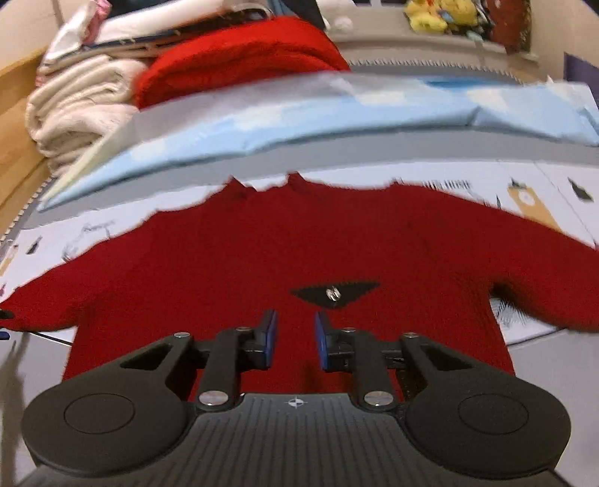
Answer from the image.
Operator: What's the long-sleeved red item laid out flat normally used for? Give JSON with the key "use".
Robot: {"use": "worn on the upper body for warmth"}
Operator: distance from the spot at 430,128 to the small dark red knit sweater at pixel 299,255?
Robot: about 0.403 m
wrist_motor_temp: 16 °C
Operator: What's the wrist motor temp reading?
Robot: 16 °C
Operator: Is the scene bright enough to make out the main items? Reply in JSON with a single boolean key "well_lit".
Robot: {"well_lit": true}
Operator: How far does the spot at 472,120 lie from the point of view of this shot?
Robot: about 0.456 m
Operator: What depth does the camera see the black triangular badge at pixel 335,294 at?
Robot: about 0.268 m
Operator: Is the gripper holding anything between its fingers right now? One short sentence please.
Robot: No, the fingers are open with nothing gripped between them.
